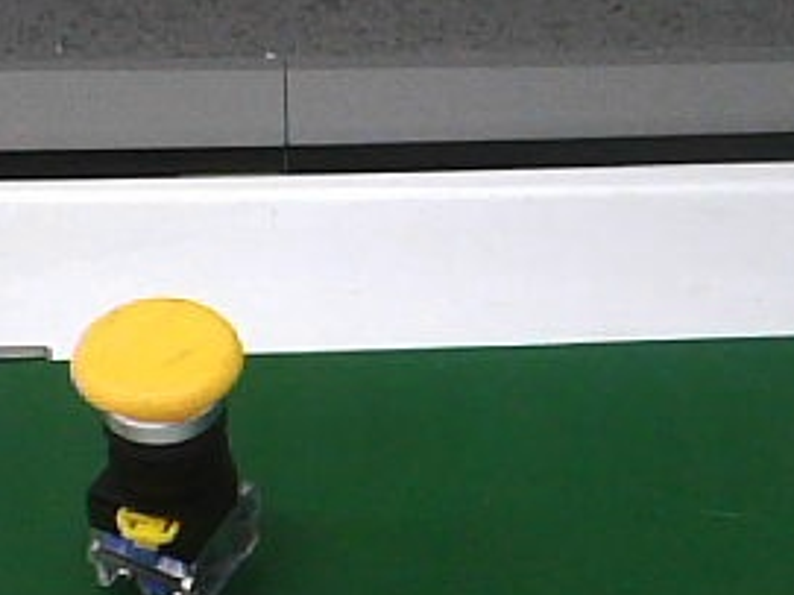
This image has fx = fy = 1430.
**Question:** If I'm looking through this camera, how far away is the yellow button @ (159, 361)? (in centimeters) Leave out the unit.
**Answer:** 31.7

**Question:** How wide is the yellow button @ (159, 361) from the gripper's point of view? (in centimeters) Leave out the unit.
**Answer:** 3.7

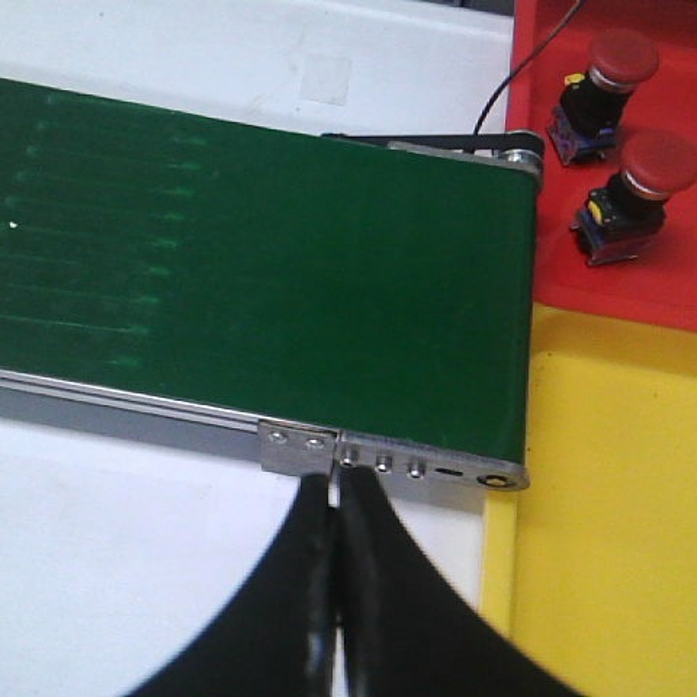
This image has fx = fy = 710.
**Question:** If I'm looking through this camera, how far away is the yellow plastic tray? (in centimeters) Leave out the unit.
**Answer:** 34.4

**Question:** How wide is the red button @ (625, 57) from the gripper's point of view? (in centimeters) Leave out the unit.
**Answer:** 3.6

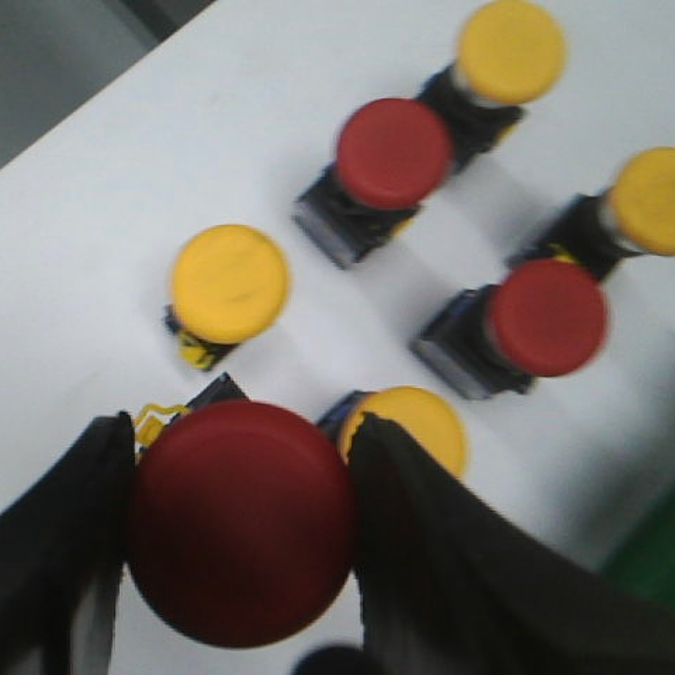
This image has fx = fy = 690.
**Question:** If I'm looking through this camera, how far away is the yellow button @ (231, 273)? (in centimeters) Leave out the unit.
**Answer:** 21.5

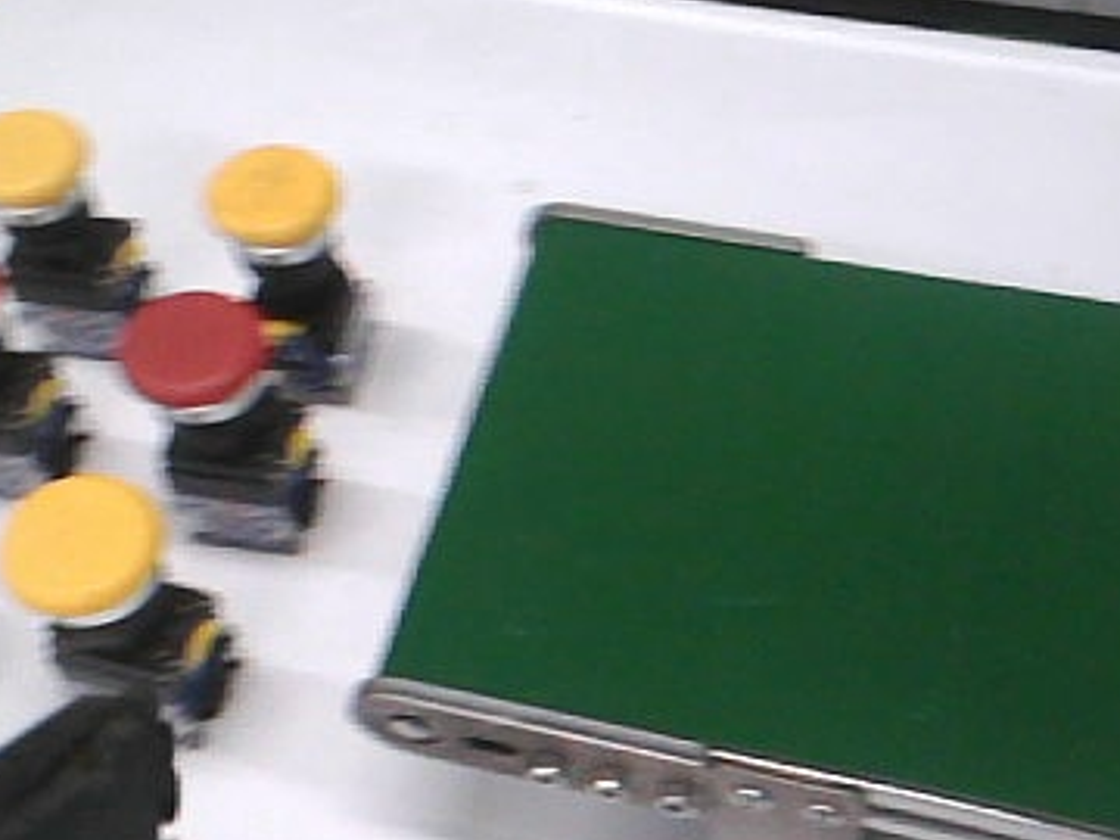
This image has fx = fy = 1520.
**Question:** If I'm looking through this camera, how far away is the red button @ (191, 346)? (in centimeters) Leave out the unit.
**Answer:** 38.8

